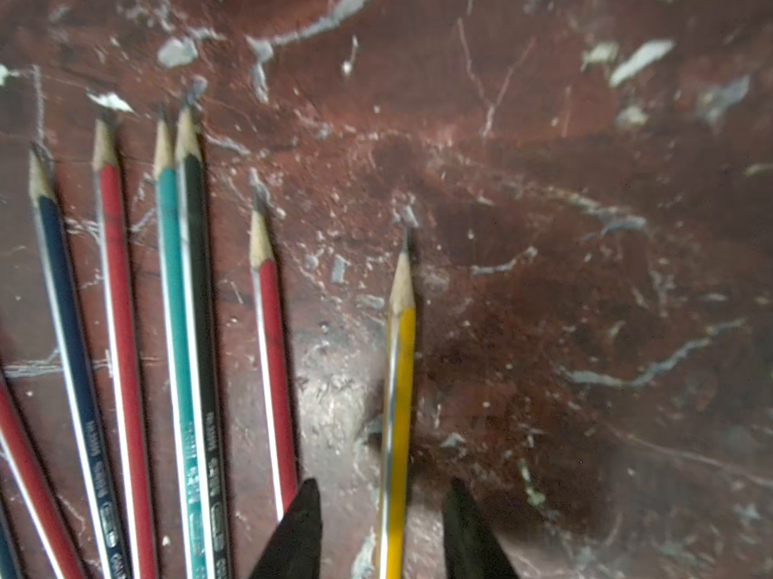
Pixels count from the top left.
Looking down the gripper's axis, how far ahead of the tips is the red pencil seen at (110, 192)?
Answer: 5.5 centimeters.
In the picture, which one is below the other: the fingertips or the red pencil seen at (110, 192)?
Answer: The fingertips.
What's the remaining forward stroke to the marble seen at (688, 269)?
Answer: 1.7 centimeters.
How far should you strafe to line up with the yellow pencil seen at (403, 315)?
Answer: Right 0.5 centimeters.
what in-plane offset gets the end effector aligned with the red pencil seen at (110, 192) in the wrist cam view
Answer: Left 8.3 centimeters, then up 5.4 centimeters.
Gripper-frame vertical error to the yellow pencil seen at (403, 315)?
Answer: Up 3.1 centimeters.
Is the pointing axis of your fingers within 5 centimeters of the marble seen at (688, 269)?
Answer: No.
